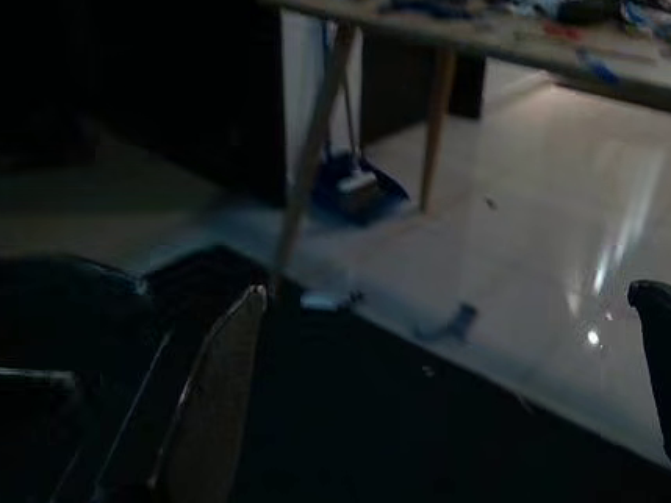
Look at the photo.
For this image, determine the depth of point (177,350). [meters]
0.086m.

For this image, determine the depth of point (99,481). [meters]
0.069m.

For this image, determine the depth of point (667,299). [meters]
0.099m.

